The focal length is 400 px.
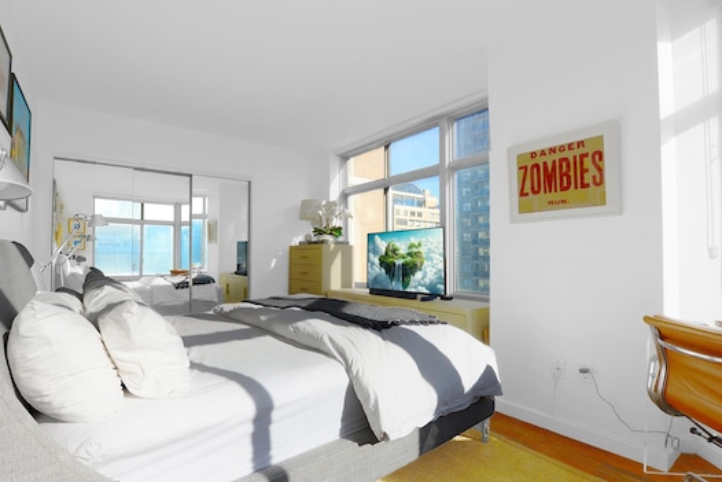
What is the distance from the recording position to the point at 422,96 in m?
3.86

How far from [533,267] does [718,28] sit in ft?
5.51

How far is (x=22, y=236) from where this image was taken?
9.31ft

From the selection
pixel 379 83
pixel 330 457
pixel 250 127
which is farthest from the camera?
pixel 250 127

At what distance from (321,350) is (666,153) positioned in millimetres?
2107

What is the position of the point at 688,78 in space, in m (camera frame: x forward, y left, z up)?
(2.32, -1.82, 0.90)

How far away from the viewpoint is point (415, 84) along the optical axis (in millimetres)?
3599

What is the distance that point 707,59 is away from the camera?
2.35 meters

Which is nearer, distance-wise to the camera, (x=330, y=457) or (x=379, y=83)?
(x=330, y=457)

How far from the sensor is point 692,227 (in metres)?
2.29

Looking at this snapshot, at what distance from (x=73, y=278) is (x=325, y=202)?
2897 mm

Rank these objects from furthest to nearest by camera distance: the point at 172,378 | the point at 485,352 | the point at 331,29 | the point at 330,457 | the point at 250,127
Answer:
the point at 250,127
the point at 331,29
the point at 485,352
the point at 330,457
the point at 172,378

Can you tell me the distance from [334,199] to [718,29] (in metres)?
4.06

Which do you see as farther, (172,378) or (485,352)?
(485,352)

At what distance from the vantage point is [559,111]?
2631mm

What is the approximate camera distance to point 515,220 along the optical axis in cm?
283

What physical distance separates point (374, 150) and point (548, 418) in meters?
3.67

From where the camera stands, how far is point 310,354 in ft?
5.76

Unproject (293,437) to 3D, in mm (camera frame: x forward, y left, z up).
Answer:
(1462, 257, -735)

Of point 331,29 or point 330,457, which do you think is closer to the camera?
point 330,457

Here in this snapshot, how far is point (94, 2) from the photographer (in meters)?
2.35

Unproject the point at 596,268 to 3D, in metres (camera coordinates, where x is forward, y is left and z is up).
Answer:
(2.42, -1.39, -0.16)

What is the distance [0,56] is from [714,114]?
12.6ft
